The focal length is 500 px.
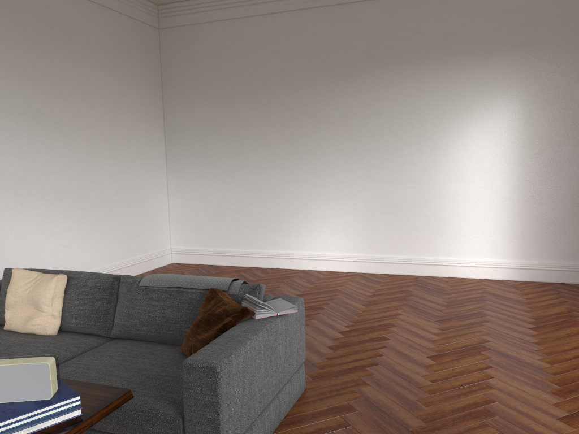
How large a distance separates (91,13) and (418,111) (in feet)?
14.3

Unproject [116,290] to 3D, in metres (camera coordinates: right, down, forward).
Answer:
(-1.24, 0.45, 3.59)

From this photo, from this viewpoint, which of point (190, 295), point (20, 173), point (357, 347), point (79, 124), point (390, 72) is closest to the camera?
point (190, 295)

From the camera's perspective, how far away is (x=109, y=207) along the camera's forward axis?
674 centimetres

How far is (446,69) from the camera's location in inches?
250

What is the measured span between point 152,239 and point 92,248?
130 centimetres

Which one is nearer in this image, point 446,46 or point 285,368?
point 285,368

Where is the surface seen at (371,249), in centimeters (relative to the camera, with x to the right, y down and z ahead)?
(114, 30, 699)

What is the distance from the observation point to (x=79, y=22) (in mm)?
6165

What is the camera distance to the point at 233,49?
7.32 m

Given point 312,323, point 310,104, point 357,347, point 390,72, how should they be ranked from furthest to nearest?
point 310,104, point 390,72, point 312,323, point 357,347

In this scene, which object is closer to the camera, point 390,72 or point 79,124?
point 79,124

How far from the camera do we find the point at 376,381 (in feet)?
11.6

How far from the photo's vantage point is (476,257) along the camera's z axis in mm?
6525

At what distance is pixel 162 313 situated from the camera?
3.34 meters

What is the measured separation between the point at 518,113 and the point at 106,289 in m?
5.19

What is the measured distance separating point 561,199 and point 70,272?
552cm

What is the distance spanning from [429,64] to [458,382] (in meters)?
4.36

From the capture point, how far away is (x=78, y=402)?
1.63m

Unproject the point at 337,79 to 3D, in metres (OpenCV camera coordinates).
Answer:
(0.66, -2.03, 6.85)

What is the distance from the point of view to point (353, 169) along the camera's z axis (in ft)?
22.8

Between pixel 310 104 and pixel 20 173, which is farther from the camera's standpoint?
pixel 310 104

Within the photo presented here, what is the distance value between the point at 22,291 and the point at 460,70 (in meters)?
5.46
